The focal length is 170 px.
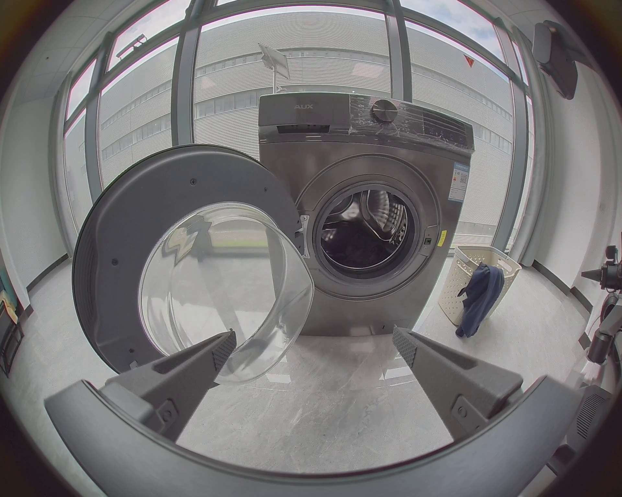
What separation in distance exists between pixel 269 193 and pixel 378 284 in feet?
1.502

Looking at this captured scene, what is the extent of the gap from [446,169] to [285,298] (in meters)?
0.541

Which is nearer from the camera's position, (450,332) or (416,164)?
(416,164)

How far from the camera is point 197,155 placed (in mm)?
171

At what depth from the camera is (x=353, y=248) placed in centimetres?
66.6

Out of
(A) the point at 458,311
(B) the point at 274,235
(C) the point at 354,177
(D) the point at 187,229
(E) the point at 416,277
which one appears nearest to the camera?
(D) the point at 187,229

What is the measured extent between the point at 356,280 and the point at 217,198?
47.1cm

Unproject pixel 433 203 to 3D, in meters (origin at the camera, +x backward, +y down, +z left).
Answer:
(-0.412, -0.128, -0.355)

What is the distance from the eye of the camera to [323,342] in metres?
0.670

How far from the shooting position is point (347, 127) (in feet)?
1.093

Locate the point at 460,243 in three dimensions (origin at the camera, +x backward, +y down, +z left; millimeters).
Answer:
(-1358, -45, -1525)

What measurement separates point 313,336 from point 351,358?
0.188 metres

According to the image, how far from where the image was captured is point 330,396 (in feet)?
1.520

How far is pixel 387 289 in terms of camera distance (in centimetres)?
55.8

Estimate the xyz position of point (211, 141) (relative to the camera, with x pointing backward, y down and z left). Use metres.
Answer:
(-1.010, -0.794, 0.733)

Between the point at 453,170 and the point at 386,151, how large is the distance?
0.217 meters

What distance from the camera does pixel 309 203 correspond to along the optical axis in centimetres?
43.7

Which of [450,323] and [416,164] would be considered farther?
[450,323]

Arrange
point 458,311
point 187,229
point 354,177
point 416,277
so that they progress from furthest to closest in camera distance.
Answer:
point 458,311, point 416,277, point 354,177, point 187,229

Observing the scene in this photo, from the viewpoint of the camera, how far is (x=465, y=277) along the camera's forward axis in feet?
2.023

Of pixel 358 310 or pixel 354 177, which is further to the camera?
pixel 358 310

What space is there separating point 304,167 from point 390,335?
2.528ft

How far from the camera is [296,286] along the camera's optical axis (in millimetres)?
344
